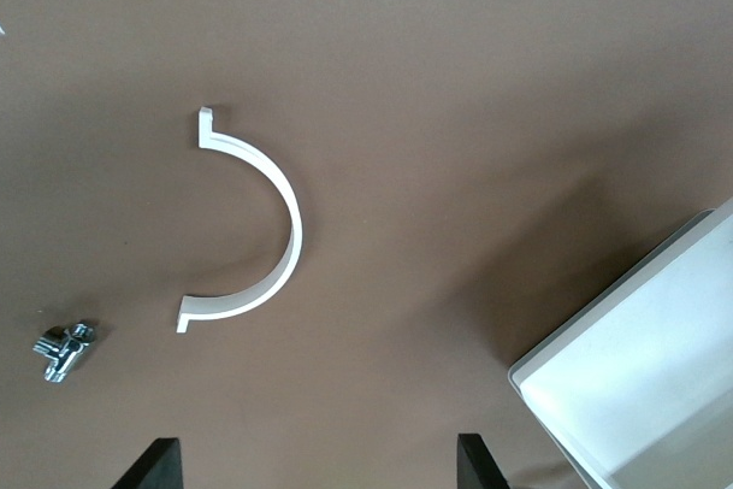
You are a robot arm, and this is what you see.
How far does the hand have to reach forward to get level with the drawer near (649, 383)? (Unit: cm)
28.3 centimeters
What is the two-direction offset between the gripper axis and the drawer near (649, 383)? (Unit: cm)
right 30.1 centimeters and down 7.5 centimeters
